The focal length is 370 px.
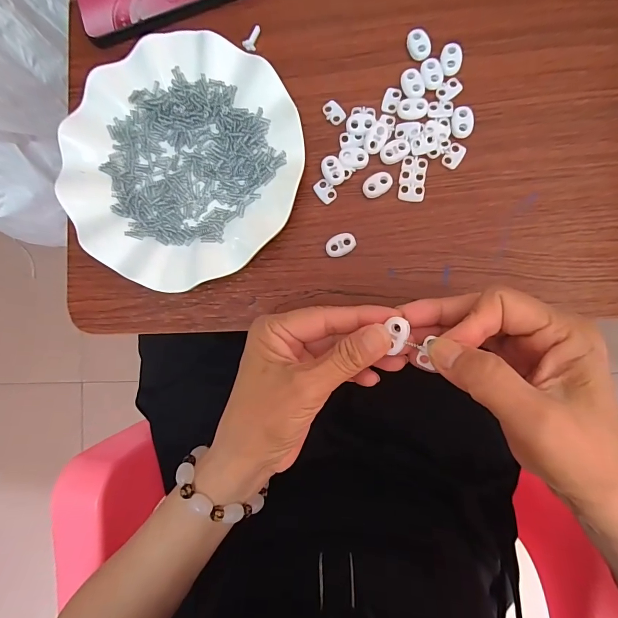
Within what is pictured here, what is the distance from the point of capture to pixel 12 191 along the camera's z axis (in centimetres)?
60.2

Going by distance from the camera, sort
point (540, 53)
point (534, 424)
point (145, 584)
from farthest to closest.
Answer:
point (540, 53)
point (145, 584)
point (534, 424)

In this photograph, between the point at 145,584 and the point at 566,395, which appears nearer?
the point at 566,395

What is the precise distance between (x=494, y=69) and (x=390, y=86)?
0.077m

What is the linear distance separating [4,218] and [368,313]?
0.692 m

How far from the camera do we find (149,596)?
241mm

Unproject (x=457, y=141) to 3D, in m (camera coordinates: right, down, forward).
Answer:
(0.110, -0.125, 0.271)

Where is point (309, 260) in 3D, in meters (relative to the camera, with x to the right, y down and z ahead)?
(0.000, -0.037, 0.281)

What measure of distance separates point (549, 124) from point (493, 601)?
0.452 metres

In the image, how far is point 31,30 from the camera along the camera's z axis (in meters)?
0.481

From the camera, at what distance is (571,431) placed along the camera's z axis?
161mm

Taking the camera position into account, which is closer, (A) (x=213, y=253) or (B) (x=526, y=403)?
(B) (x=526, y=403)

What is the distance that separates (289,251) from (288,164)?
0.064 metres

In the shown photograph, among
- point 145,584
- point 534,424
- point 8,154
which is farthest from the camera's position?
point 8,154

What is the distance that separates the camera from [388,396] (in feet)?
1.330

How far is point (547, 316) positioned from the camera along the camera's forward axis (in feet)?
0.596

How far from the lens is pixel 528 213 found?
0.265 meters

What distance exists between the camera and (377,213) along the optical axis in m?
0.277

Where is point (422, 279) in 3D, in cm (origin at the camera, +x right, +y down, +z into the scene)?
(8.5, -2.2, 27.2)

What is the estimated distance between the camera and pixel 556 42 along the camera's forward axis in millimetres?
270

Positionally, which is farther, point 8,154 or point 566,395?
point 8,154

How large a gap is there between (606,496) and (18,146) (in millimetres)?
735

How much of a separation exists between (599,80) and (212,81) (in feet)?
0.942
